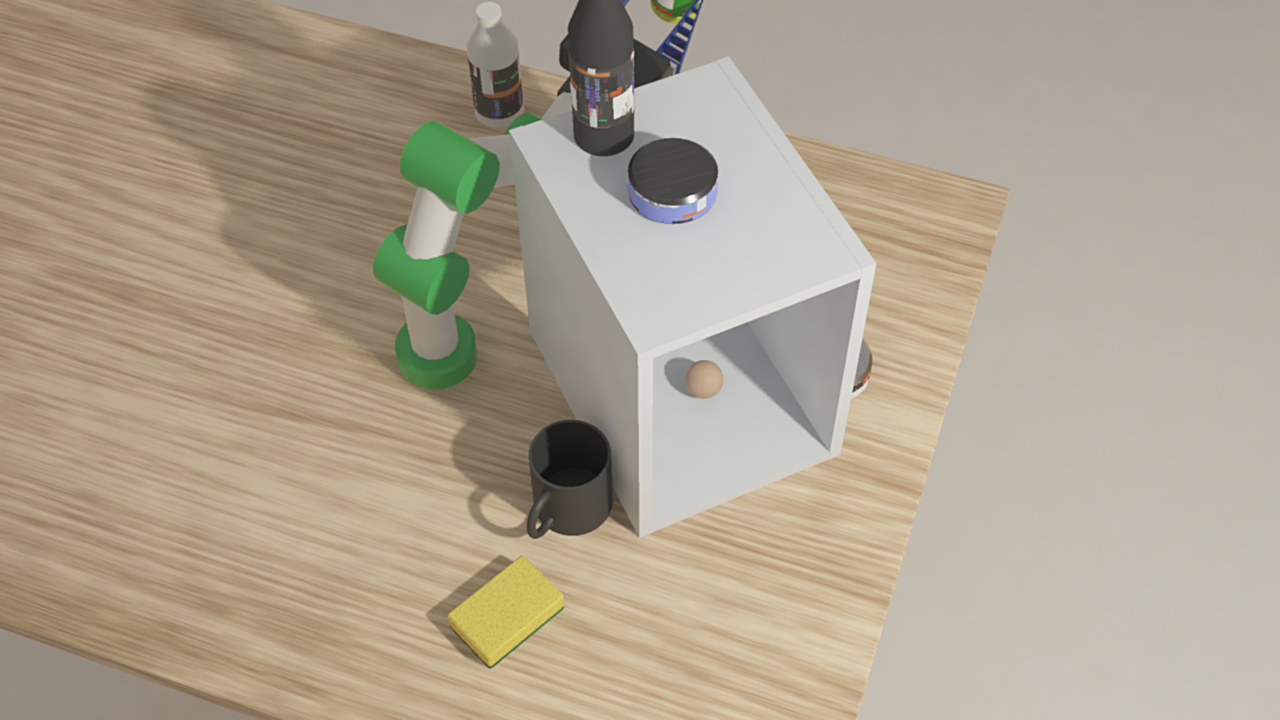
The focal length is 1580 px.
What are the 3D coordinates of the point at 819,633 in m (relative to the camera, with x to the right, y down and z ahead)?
(0.182, 0.277, 1.595)

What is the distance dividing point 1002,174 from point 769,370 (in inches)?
55.02

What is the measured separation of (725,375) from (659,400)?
81mm

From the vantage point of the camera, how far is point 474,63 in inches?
75.70

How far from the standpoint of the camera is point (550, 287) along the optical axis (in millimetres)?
1627

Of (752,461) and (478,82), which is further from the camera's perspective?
(478,82)

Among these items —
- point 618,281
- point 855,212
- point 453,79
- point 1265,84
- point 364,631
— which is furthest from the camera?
point 1265,84

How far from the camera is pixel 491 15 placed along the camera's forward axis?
6.164 ft

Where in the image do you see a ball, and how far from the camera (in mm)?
(704, 379), 1711 mm

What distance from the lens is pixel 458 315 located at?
5.873 feet

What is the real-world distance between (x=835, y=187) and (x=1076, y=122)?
1.314 meters

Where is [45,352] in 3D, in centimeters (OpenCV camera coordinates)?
(-68.0, -0.9, 180.2)

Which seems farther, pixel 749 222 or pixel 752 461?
pixel 752 461

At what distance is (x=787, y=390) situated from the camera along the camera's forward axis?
5.740 feet

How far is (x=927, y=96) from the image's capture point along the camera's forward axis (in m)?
3.120

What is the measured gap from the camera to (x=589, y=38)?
4.618 feet

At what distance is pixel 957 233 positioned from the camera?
189.8 centimetres

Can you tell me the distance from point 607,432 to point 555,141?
11.96 inches

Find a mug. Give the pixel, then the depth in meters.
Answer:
[569, 466], 1.701 meters
